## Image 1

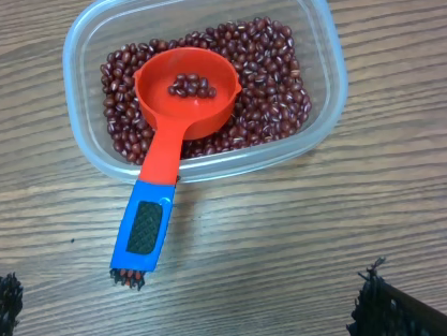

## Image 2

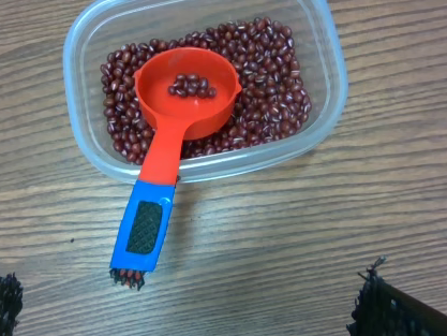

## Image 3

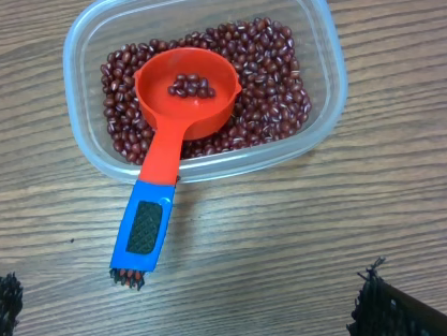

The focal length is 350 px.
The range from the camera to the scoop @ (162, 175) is 18 cm.
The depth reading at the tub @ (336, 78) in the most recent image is 20 cm.
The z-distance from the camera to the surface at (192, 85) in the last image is 24 cm.
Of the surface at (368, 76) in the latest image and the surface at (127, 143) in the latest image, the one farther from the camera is the surface at (368, 76) in the latest image.
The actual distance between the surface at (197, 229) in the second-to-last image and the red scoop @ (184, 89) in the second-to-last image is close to 10 cm.
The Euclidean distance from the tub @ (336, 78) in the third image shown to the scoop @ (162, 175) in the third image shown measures 11 cm.
